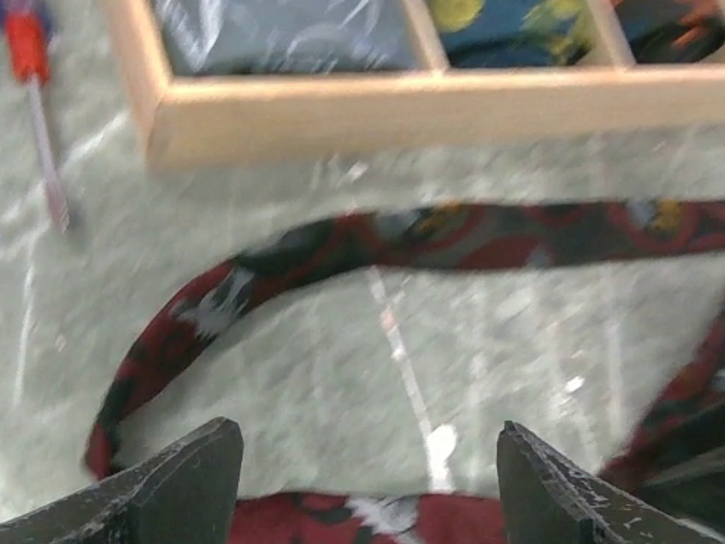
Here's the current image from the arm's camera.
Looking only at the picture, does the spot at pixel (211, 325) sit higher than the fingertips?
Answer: Yes.
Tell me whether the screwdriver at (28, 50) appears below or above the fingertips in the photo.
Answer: In the photo, the screwdriver at (28, 50) is above the fingertips.
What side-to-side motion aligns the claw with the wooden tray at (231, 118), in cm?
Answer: 5.3 cm to the left, more or less.
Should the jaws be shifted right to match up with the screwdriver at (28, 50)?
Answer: No
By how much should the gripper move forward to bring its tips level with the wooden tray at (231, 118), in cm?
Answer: Approximately 12.7 cm.
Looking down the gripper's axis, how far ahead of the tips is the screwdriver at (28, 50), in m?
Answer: 0.145 m.
